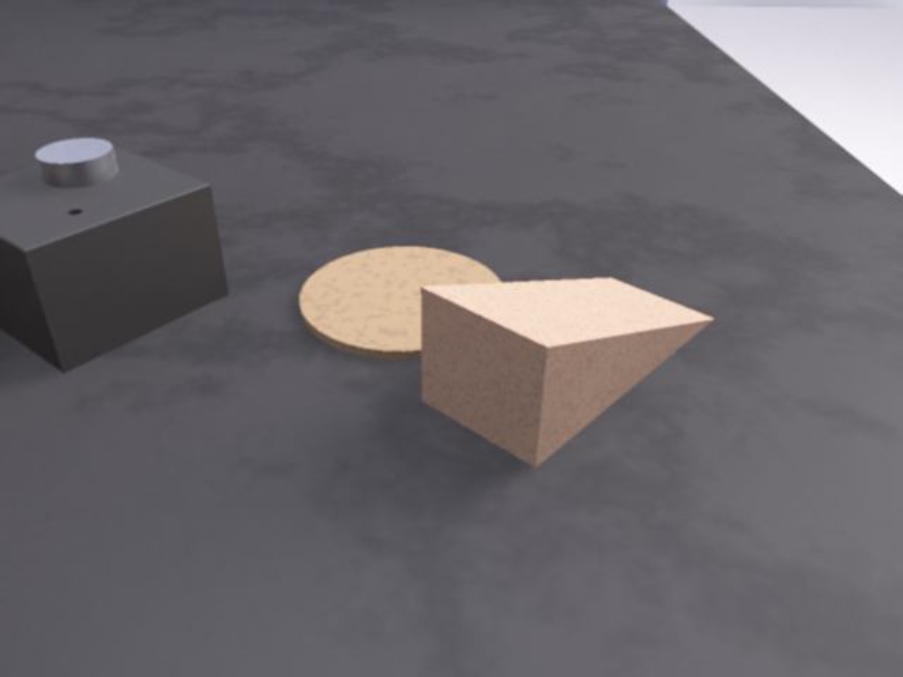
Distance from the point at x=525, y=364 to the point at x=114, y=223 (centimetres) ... 15.9
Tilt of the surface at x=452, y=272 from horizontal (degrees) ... 0
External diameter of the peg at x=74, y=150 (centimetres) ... 2.8
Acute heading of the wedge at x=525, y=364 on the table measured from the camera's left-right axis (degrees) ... 48
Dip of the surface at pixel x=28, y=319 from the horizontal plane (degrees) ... 90
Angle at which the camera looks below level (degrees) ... 34
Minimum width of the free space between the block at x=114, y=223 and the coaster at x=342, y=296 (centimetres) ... 3.2
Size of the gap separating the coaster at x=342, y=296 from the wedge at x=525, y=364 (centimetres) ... 1.0
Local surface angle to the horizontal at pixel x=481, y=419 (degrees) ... 90
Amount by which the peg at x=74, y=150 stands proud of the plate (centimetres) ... 1.0
